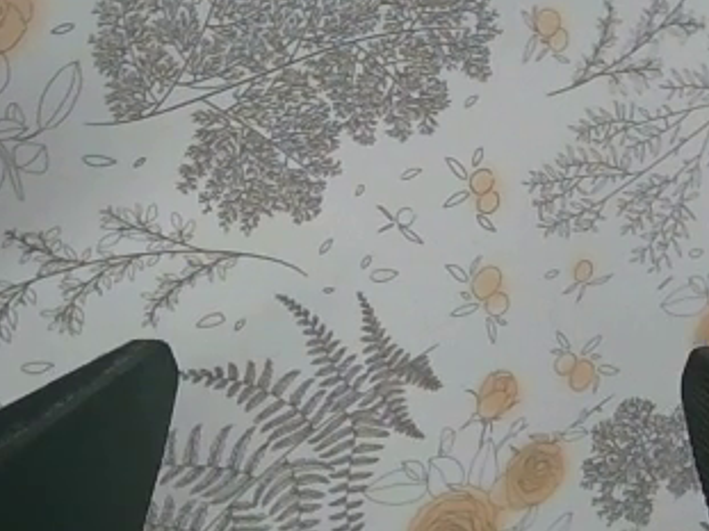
the depth at pixel [333, 413]? I need it in cm. No need to be exact.
Roughly 31cm from the viewpoint.
From this vantage point, how far off is pixel [21, 368]? I need it in cm. No need to be exact.
Its depth is about 26cm.
Need depth of pixel [222, 119] from the camera. I need it in cm. No need to be exact.
27cm or so.
Estimate the camera's range to pixel [94, 374]. I need it in cm. No need to be exact.
Around 13cm.
I want to know how far pixel [532, 363] is from the camera. I need it in cm. No need to be exact.
I'd estimate 34cm.
